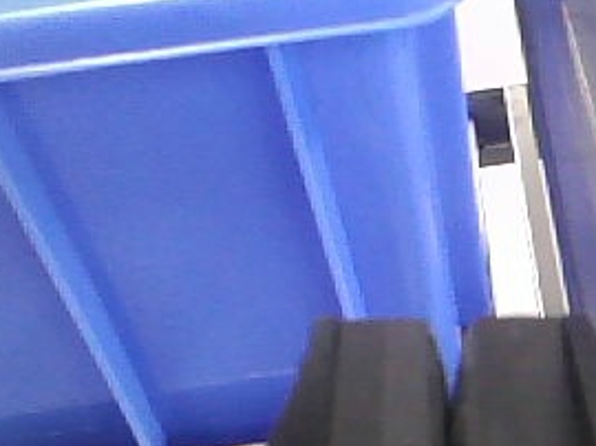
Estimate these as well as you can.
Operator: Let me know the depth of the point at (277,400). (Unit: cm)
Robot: Roughly 32.2 cm from the viewpoint.
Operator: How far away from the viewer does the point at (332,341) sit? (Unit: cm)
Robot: Depth: 10.8 cm.
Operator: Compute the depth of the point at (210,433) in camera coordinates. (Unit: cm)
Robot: It's roughly 33.4 cm from the lens.
